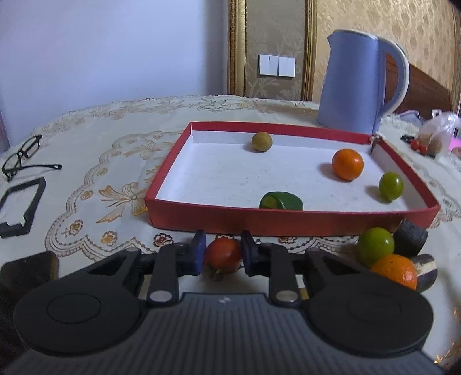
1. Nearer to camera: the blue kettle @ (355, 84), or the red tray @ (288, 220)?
The red tray is closer.
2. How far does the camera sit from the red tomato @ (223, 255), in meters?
About 0.12 meters from the camera.
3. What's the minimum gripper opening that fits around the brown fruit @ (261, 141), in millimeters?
About 30 millimeters across.
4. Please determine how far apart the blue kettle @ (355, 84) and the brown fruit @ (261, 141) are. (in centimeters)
approx 26 centimeters
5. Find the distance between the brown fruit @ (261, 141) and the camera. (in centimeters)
It's about 29 centimeters away.
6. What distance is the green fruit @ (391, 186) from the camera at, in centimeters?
Its depth is about 20 centimeters.
